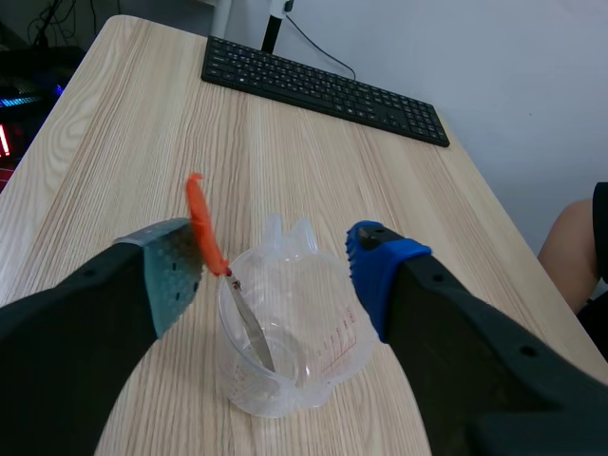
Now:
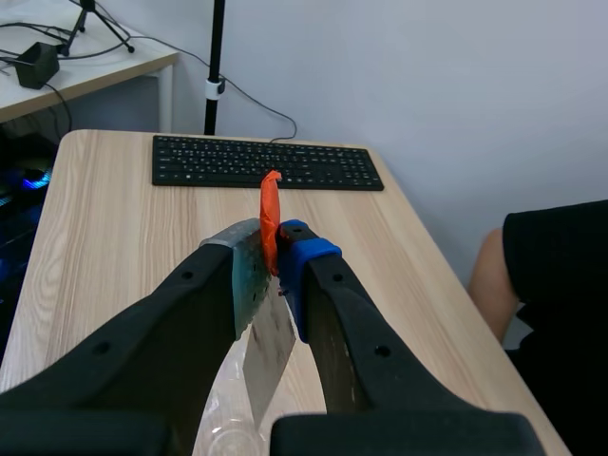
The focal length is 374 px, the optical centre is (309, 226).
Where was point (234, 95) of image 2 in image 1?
[292, 36]
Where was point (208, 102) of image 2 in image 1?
[271, 20]
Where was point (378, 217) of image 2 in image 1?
[442, 169]
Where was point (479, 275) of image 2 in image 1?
[552, 250]
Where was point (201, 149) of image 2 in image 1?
[259, 60]
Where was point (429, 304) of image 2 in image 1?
[500, 264]
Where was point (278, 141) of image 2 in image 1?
[340, 76]
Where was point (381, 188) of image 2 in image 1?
[446, 144]
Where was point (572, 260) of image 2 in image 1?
out of view
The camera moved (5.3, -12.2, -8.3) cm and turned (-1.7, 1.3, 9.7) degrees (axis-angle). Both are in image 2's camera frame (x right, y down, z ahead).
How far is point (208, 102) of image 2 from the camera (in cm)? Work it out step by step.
Match in image 1: (271, 20)
Lens distortion: small
With the camera's turn undone = (271, 20) rotated by (1.7, -1.3, -9.7) degrees = (226, 15)
Parallax in y = 15 - 102 = -87 px
Pixels from centre = 15 - 226 = -211 px
Depth = (focal length * move down - pixels from centre * move ahead) / parallax = (374 * (-12.2) - (-211) * (-8.3)) / (-87) = (-4562.8 - 1751.3) / (-87) = -6314.1 / (-87) = 72.6 cm
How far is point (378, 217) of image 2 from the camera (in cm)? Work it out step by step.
Match in image 1: (442, 169)
Lens distortion: small
With the camera's turn undone = (442, 169) rotated by (1.7, -1.3, -9.7) degrees = (421, 137)
Parallax in y = 137 - 217 = -80 px
Pixels from centre = 137 - 226 = -89 px
Depth = (focal length * move down - pixels from centre * move ahead) / parallax = (374 * (-12.2) - (-89) * (-8.3)) / (-80) = (-4562.8 - 738.7) / (-80) = -5301.5 / (-80) = 66.3 cm
